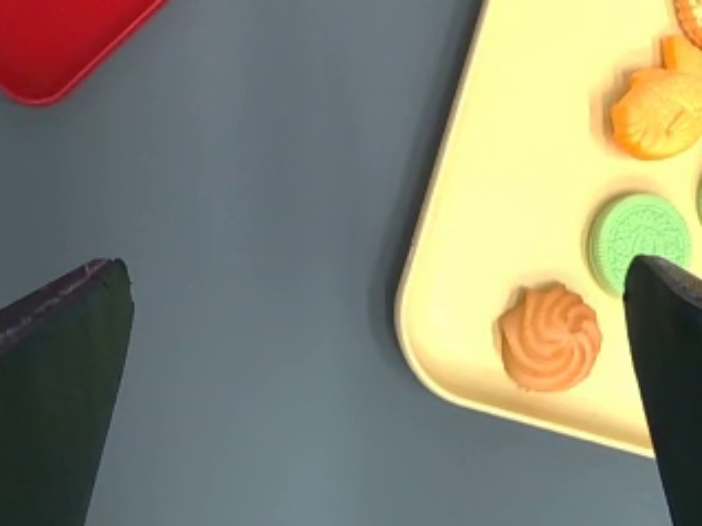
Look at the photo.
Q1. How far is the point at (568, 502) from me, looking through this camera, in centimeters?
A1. Close to 35.1 cm.

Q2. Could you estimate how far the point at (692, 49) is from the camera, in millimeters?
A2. 343 mm, roughly.

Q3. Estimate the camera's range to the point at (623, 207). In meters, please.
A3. It's 0.338 m away.

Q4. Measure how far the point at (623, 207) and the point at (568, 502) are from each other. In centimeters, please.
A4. My estimate is 11.9 cm.

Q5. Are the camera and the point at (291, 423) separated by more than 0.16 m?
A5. yep

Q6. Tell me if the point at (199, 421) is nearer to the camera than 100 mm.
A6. nope

